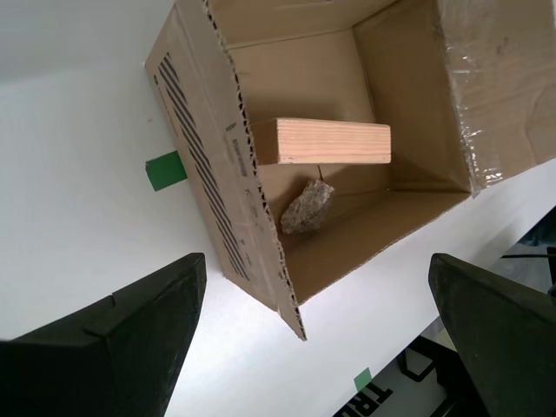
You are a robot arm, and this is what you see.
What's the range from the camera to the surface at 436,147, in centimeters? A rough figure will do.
35
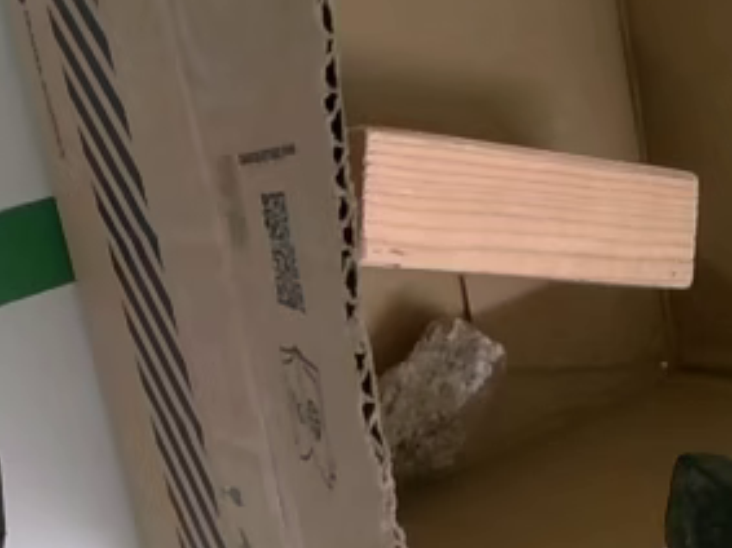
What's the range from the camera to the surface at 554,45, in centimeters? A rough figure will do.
39
